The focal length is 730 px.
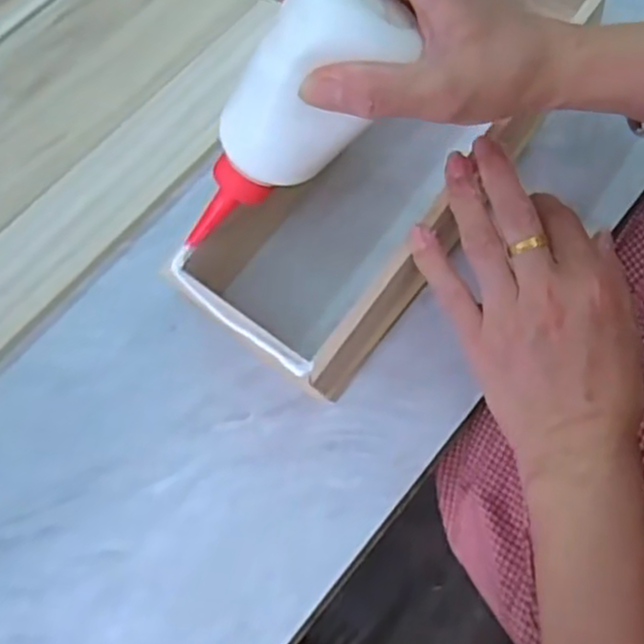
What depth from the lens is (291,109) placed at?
0.313 m

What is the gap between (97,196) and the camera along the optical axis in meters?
0.474

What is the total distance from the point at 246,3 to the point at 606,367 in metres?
0.344

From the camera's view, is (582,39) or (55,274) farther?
(55,274)

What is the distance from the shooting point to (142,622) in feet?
1.363

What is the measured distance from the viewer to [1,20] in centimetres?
53.9

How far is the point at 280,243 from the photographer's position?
1.432ft

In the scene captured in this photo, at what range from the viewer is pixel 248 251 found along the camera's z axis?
0.436m

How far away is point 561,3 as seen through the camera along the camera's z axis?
16.09 inches

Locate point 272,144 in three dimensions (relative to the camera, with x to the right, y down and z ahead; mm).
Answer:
(-21, -81, 332)

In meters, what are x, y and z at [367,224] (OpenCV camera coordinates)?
(0.028, -0.059, 0.437)

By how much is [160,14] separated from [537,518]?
39.5 cm

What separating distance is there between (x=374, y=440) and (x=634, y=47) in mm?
242

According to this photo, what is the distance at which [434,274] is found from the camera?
36.0 centimetres

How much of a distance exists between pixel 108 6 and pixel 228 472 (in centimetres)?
31.8

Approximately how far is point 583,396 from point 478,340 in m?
0.056

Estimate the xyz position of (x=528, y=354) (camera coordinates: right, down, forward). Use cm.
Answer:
(9.9, 1.5, 34.5)

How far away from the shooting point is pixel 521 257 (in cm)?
34.2

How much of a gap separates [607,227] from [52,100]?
35.9 cm
